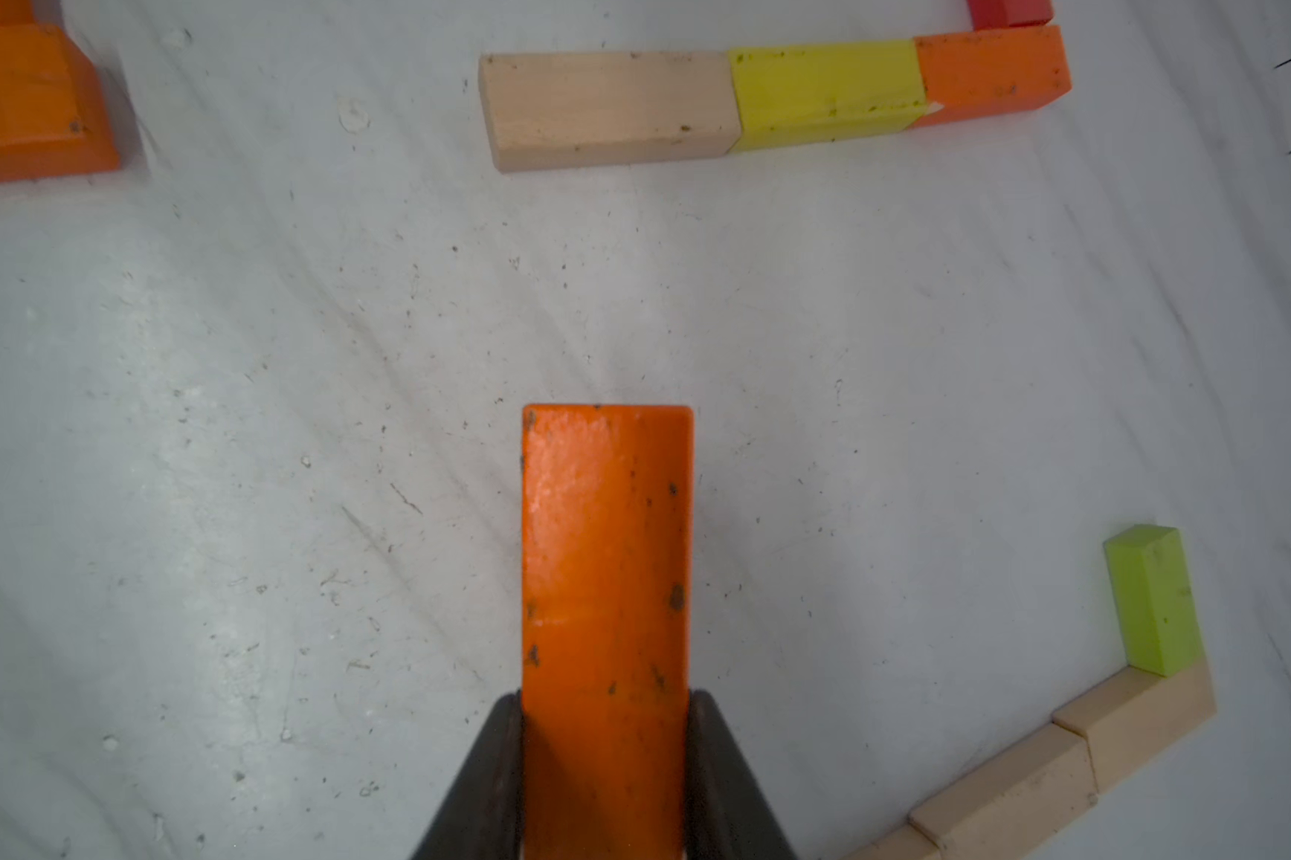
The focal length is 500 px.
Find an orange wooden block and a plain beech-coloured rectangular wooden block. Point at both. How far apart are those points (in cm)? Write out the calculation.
Orange wooden block: at (604, 456), depth ≈ 7.9 cm
Plain beech-coloured rectangular wooden block: at (1021, 797), depth ≈ 20.9 cm
Gap in the image plane ≈ 22.3 cm
Depth gap = 20.9 − 7.9 = 13.0 cm
Total distance = √(gap in the image plane² + depth gap²) = √(22.3² + 13.0²) = 25.8 cm
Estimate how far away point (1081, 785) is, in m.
0.219
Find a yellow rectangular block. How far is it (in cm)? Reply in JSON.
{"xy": [842, 91], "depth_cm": 19.2}
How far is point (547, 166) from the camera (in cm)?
17.2
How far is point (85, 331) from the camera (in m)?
0.135
